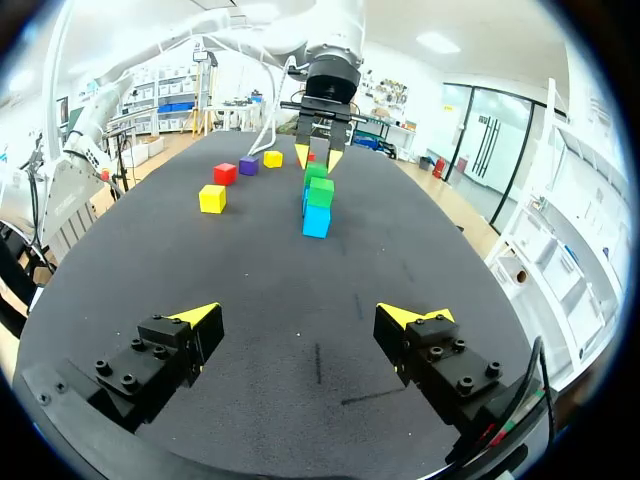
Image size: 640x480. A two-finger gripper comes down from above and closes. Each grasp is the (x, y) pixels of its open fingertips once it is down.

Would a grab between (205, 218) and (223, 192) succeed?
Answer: Yes

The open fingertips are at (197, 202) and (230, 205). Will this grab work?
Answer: Yes

